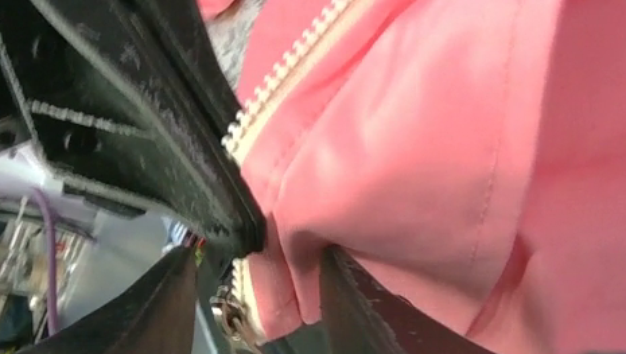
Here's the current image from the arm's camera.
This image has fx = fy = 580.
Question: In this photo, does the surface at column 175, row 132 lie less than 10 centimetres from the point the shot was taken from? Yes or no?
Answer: no

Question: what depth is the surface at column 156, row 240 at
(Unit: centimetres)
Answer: 65.6 centimetres

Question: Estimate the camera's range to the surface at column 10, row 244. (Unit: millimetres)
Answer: 911 millimetres

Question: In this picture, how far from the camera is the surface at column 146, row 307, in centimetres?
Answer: 9.6 centimetres

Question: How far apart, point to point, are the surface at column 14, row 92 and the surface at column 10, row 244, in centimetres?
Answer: 85.7 centimetres

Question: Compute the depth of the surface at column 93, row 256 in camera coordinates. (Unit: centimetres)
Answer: 83.2 centimetres

